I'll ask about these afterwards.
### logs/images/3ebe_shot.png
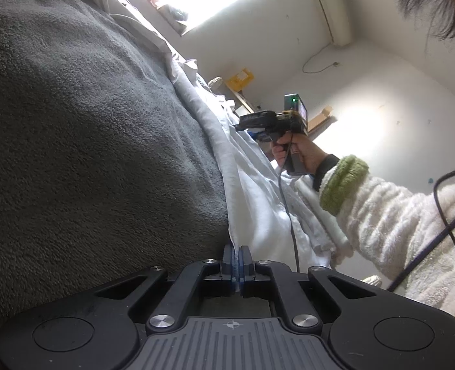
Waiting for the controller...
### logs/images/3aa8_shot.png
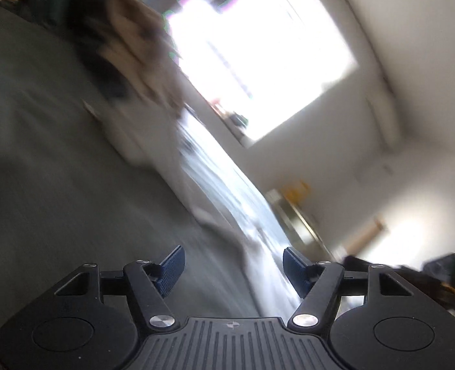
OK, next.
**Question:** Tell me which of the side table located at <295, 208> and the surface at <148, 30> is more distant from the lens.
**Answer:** The side table located at <295, 208>.

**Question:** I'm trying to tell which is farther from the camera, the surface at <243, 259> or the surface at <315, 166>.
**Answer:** The surface at <315, 166>.

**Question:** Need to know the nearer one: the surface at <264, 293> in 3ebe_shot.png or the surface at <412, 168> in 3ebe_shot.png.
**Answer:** The surface at <264, 293> in 3ebe_shot.png.

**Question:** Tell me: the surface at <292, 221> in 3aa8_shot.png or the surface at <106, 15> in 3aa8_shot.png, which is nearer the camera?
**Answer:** The surface at <106, 15> in 3aa8_shot.png.

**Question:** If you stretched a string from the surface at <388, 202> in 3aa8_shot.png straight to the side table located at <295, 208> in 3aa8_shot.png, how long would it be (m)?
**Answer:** 1.07 meters.

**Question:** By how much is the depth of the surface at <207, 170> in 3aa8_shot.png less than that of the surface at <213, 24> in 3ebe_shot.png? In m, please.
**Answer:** 1.24 meters.

